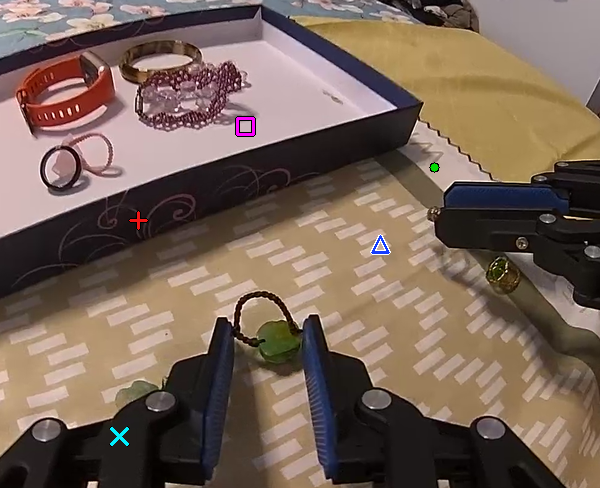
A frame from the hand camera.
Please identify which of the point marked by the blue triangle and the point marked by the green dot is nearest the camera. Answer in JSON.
{"result": "point marked by the blue triangle"}
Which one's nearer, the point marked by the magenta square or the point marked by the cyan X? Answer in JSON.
{"result": "point marked by the cyan X"}
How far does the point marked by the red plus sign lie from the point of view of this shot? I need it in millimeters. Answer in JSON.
{"result_mm": 140}
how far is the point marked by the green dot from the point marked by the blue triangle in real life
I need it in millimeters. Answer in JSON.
{"result_mm": 82}
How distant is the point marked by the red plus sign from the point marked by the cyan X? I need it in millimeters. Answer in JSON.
{"result_mm": 94}
